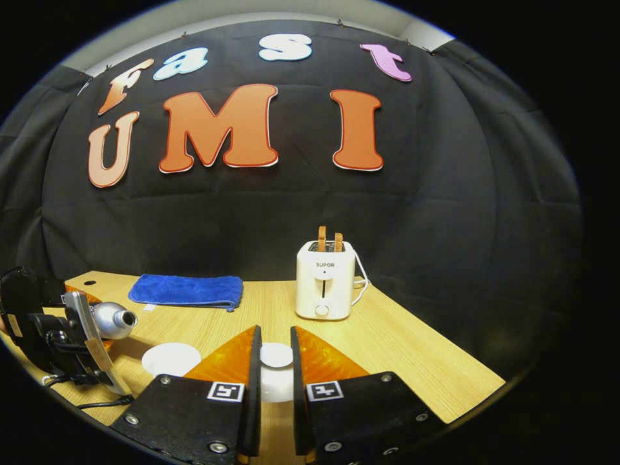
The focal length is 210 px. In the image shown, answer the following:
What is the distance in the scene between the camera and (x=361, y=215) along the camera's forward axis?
0.641 metres

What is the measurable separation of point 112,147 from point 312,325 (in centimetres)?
95.8

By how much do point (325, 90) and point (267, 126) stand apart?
24.3 centimetres

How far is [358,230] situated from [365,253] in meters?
0.098

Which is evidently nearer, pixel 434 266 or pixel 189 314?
pixel 189 314

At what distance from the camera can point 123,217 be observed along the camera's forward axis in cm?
51.4

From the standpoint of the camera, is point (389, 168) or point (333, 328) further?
point (389, 168)

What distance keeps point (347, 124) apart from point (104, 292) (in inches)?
38.95

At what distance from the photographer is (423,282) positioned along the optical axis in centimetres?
64.7

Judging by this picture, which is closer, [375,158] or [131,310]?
[131,310]

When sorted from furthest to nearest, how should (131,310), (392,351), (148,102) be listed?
(148,102), (131,310), (392,351)

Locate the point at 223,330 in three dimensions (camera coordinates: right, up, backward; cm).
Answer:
(-17.3, -23.6, -36.1)

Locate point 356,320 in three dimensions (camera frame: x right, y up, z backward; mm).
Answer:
(114, -222, -425)

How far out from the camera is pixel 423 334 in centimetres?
33.0

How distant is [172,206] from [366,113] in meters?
0.711

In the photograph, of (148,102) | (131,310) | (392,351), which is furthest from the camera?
(148,102)

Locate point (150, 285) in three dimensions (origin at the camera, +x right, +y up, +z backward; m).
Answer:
(-0.490, -0.189, -0.482)

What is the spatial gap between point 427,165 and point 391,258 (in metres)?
0.388

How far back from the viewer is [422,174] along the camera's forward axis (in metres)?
0.602

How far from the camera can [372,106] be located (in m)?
0.527

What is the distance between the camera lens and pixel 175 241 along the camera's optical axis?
22.78 inches

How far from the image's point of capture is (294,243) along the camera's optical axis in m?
0.645

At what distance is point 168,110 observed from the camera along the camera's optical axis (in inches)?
17.96
